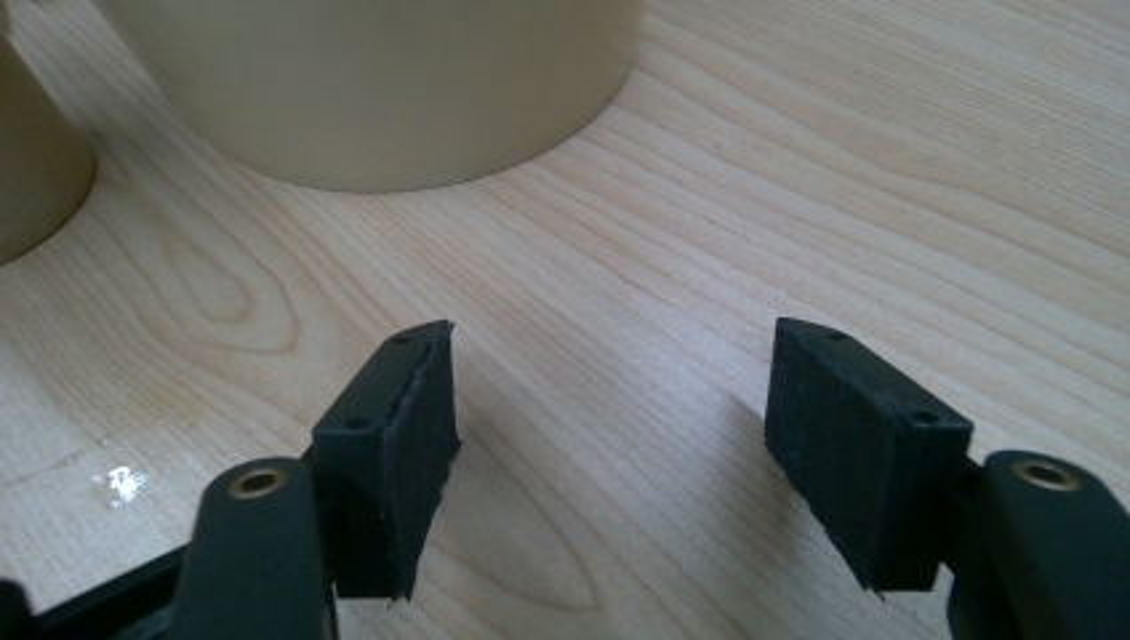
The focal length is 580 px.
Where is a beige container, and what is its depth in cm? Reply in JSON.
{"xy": [387, 81], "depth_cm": 11.3}
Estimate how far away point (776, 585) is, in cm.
9.4
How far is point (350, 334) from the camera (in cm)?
11.8
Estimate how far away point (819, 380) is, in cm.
7.7
